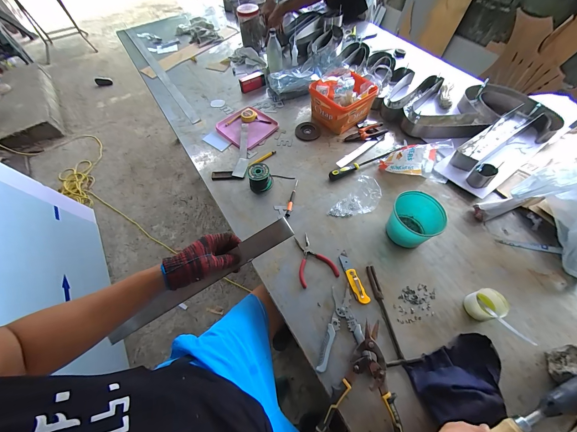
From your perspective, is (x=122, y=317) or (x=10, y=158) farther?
(x=10, y=158)

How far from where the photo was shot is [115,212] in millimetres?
1665

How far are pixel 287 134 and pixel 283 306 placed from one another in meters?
0.622

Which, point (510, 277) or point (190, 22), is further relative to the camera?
point (190, 22)

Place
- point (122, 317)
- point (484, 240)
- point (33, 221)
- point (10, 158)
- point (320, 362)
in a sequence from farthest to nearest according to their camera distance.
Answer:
point (10, 158) > point (33, 221) > point (484, 240) > point (320, 362) > point (122, 317)

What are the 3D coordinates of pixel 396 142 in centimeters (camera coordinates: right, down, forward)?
(39.2, -26.9, 89.0)

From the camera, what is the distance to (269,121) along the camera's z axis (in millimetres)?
956

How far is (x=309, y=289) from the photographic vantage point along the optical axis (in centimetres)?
63.0

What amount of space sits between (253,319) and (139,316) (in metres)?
0.271

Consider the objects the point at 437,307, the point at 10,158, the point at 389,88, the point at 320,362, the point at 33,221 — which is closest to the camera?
the point at 320,362

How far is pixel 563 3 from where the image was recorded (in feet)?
4.059

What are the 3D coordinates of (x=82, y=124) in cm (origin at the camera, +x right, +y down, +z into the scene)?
(-173.8, -77.9, 207.0)

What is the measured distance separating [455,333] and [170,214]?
1623mm

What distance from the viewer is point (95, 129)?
6.736 ft

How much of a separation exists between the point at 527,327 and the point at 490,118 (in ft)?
2.476

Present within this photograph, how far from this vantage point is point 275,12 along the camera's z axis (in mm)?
1190

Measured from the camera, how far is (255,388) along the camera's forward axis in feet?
1.708

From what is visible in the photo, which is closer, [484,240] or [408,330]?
[408,330]

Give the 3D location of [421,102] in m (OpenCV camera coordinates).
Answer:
(0.538, -0.459, 0.988)

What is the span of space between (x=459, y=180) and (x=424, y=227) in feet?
0.716

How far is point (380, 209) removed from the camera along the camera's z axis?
757mm

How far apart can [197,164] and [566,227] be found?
1.099 m

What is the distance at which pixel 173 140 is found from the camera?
6.458 ft
